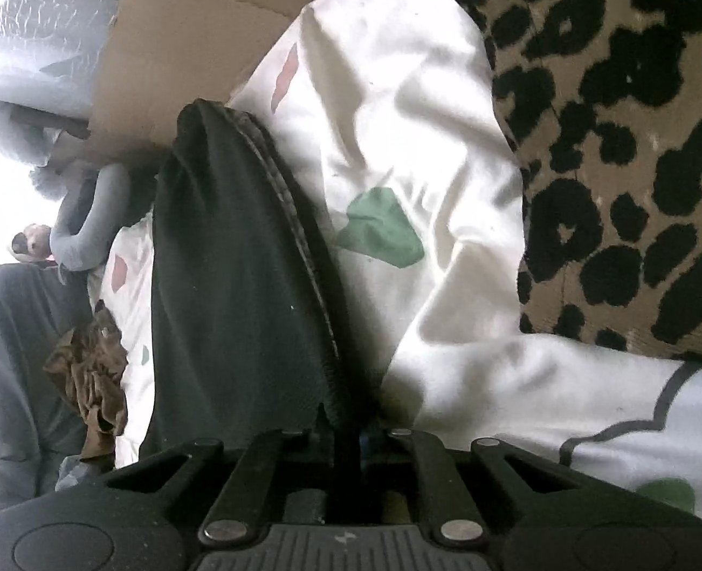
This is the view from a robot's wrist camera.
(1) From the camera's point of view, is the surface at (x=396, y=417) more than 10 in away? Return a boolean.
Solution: false
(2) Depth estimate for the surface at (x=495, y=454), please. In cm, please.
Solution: 7.9 cm
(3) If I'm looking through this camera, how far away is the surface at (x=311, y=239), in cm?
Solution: 20.8 cm
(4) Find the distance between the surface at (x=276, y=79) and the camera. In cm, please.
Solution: 35.5 cm
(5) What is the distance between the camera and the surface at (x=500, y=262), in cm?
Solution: 13.2 cm
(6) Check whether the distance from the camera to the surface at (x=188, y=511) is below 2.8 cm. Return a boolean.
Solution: false
